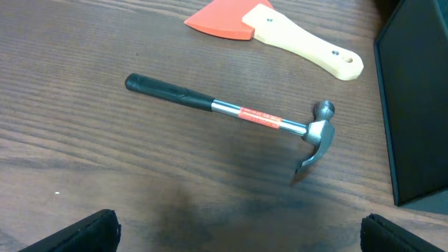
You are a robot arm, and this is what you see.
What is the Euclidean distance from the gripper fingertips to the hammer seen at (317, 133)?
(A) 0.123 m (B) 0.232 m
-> A
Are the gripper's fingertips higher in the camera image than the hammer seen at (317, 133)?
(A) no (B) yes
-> A
